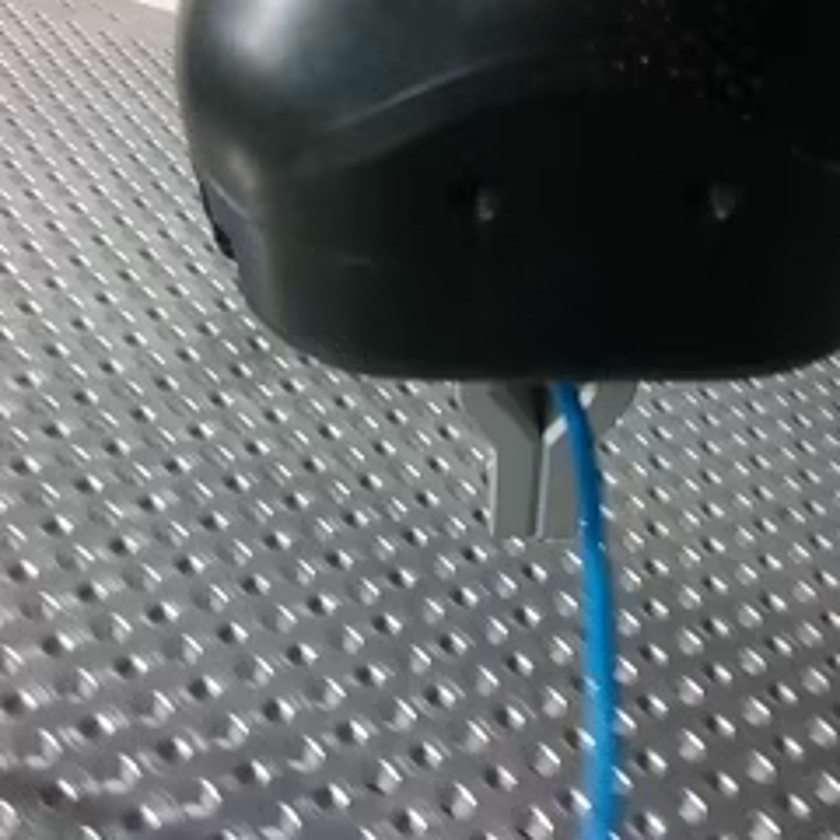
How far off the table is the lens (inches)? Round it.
The lens's height over the table is 9 inches.

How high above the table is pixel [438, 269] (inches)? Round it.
Pixel [438, 269] is 8 inches above the table.

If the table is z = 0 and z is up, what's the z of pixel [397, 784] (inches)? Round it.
Measured up from the table, pixel [397, 784] is at 0 inches.

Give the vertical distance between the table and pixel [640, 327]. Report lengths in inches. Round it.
Relative to the table, the height of pixel [640, 327] is 7 inches.

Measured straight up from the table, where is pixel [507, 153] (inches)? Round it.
Relative to the table, the height of pixel [507, 153] is 8 inches.

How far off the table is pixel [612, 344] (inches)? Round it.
Relative to the table, the height of pixel [612, 344] is 7 inches.

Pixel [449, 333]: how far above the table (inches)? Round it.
Measured up from the table, pixel [449, 333] is at 7 inches.

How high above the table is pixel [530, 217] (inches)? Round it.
Measured up from the table, pixel [530, 217] is at 8 inches.

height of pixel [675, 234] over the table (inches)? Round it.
Relative to the table, the height of pixel [675, 234] is 8 inches.

